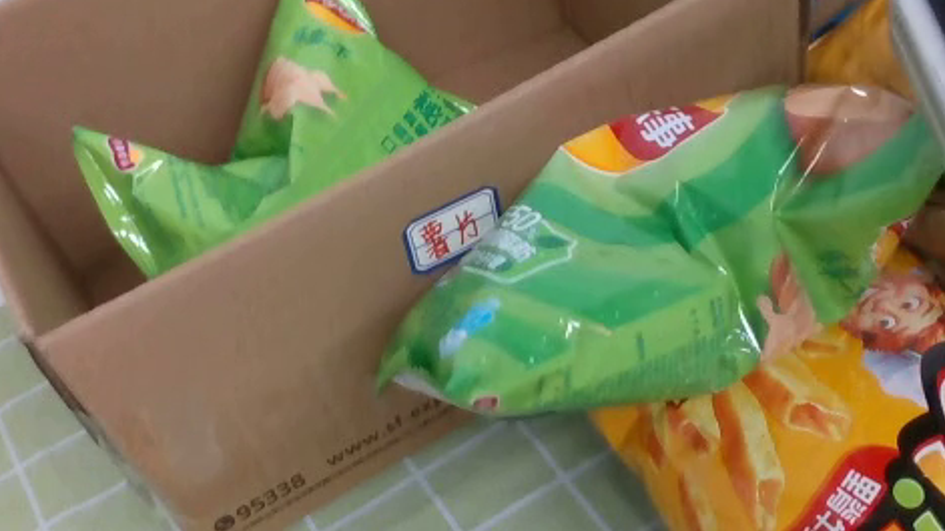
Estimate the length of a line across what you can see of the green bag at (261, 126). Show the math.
Real size ≈ 14.8 cm
Edges: (121, 242), (374, 35)
Size in pixels = sqrt((374 - 121)^2 + (242 - 35)^2) = 327 px
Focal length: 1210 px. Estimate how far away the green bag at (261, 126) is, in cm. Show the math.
Distance = focal length * real size / size in pixels = 1210 * 14.8 / 327 = 54.8 cm
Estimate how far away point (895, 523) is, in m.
0.375
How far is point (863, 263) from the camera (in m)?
0.390
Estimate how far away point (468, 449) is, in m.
0.522
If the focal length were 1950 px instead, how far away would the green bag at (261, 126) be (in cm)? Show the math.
Distance = focal length * real size / size in pixels = 1950 * 14.8 / 327 = 88.3 cm
